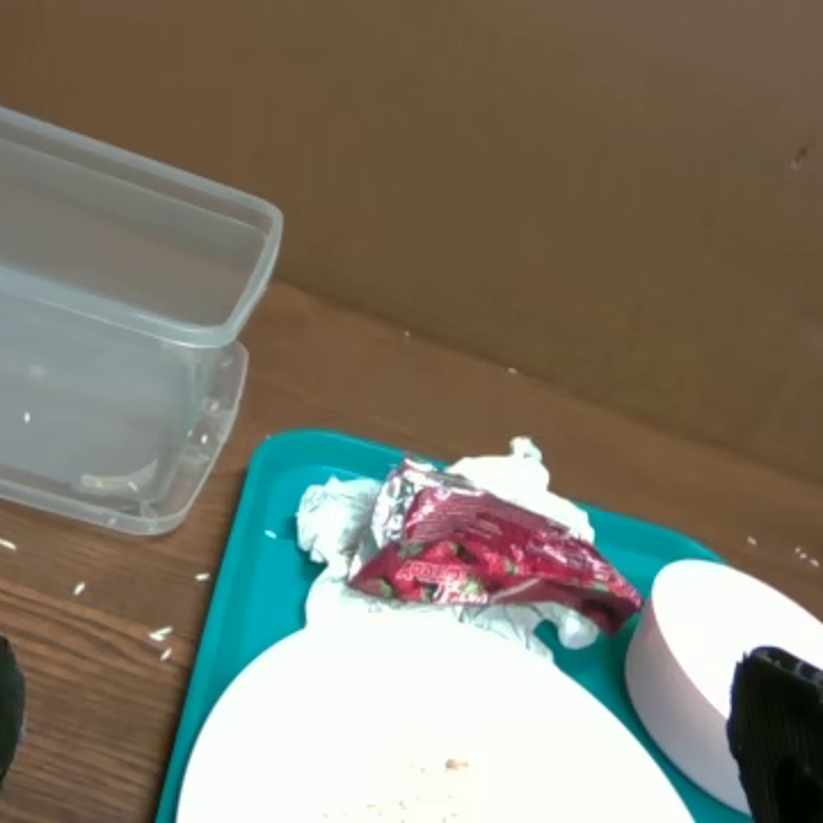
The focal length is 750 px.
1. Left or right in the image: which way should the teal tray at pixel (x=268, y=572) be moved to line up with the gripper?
Right.
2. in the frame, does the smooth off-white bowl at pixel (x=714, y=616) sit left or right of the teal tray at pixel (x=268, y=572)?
Right.
